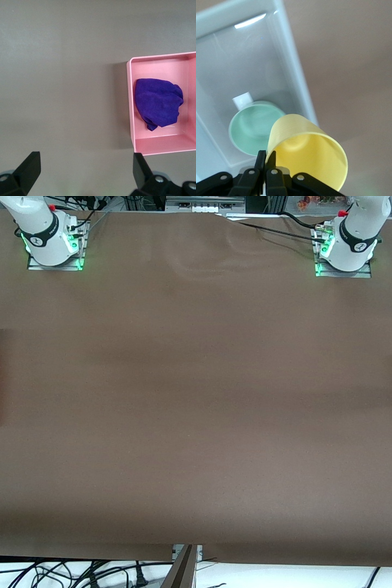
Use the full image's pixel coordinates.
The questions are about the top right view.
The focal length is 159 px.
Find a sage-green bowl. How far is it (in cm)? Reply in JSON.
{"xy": [251, 127], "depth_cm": 35.8}
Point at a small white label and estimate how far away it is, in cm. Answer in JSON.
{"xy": [242, 99], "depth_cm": 33.5}
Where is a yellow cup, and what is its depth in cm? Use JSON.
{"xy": [308, 157], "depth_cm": 21.9}
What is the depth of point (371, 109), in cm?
36.4
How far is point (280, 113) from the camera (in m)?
0.349
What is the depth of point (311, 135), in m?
0.234
